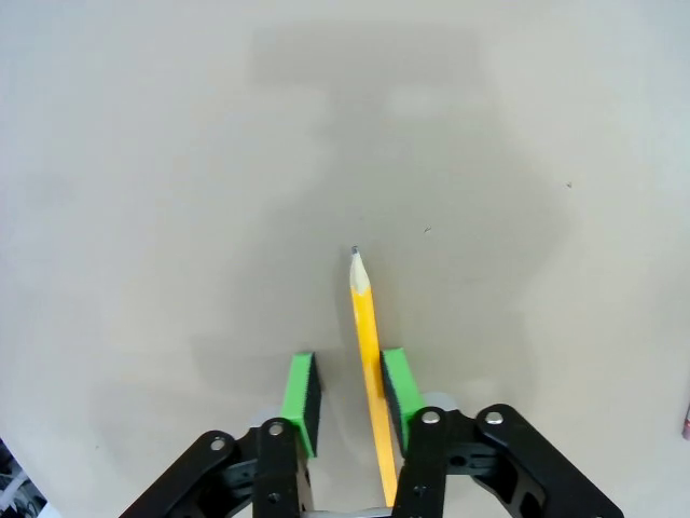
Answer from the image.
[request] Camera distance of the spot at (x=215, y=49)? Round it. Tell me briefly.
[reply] Roughly 12 cm from the viewpoint.
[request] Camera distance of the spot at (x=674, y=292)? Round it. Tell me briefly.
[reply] Roughly 14 cm from the viewpoint.
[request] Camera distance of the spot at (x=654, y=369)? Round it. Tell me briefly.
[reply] Roughly 15 cm from the viewpoint.
